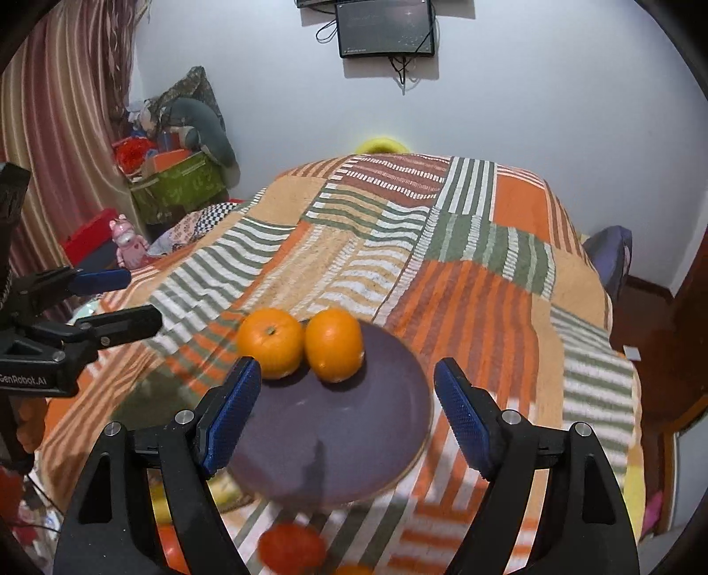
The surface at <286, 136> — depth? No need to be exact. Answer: 48 inches
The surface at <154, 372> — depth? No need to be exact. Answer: 10 inches
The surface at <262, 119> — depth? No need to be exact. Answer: 46 inches
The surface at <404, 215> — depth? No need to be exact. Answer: 17 inches
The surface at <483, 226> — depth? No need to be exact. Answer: 15 inches
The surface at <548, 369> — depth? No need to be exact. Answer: 8 inches
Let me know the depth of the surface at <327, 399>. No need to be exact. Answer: 9 inches
